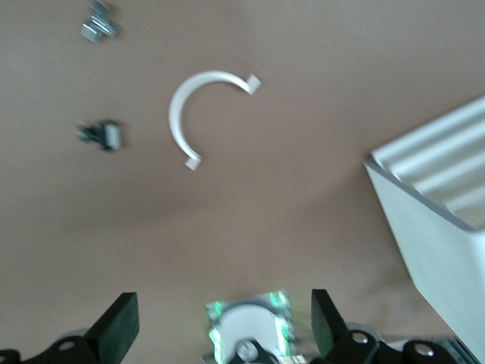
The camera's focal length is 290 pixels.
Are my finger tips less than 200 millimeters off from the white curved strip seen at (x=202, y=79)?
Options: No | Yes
No
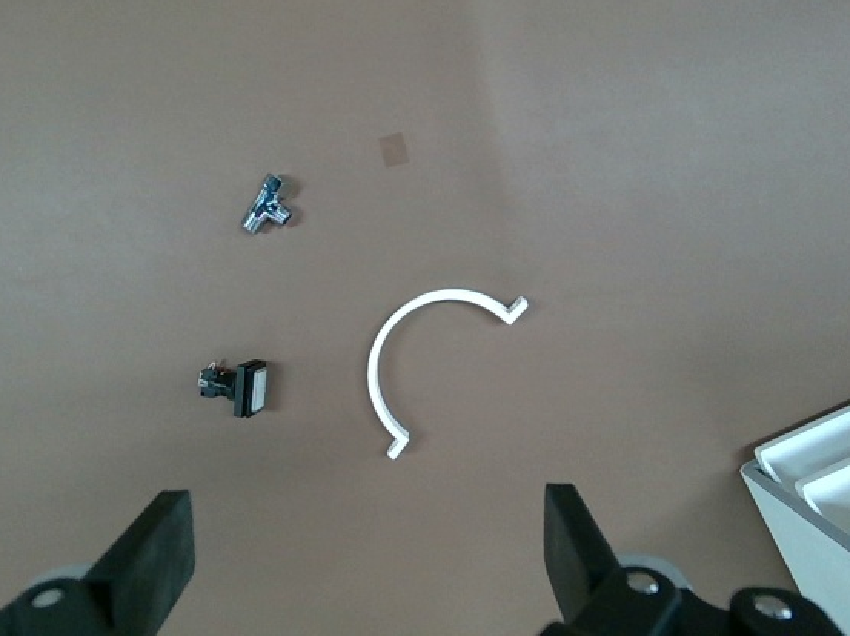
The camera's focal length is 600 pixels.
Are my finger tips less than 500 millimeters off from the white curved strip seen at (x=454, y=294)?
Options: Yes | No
Yes
